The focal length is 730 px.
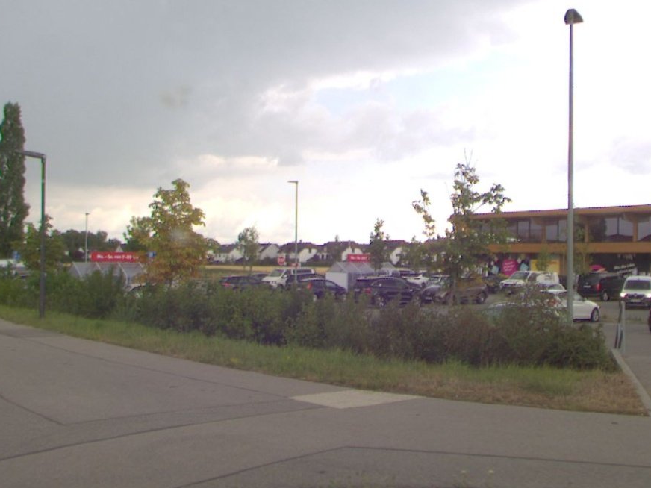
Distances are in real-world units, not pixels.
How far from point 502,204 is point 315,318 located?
4824 millimetres

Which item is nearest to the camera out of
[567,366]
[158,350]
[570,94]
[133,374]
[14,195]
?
[133,374]

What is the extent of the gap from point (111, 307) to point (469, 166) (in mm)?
15076

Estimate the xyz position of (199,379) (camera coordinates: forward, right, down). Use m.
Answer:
(9.03, -1.53, 1.59)

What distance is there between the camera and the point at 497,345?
11.6 metres

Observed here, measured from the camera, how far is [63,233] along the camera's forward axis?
1466 inches

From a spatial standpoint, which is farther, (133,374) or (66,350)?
(66,350)

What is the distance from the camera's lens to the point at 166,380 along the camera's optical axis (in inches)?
351

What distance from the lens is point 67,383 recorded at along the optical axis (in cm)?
842

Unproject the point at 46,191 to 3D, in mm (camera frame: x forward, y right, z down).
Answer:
(18383, -6878, -1249)

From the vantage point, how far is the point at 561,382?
804 cm

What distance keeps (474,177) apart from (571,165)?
3.14 meters

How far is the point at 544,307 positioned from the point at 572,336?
2.20 ft

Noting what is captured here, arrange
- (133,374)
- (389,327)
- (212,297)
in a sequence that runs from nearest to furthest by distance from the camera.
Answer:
(133,374), (389,327), (212,297)

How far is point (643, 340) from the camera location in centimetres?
2530

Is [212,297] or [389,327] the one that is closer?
[389,327]

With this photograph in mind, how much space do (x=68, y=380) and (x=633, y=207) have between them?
73783 mm

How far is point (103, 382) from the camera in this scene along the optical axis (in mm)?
8619

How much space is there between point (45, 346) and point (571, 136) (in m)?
12.2

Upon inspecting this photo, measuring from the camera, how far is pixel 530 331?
11.4 meters

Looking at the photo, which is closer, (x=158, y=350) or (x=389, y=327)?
(x=158, y=350)

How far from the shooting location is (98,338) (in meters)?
14.0

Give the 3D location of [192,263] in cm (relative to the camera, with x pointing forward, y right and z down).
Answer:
(2527, -452, 63)
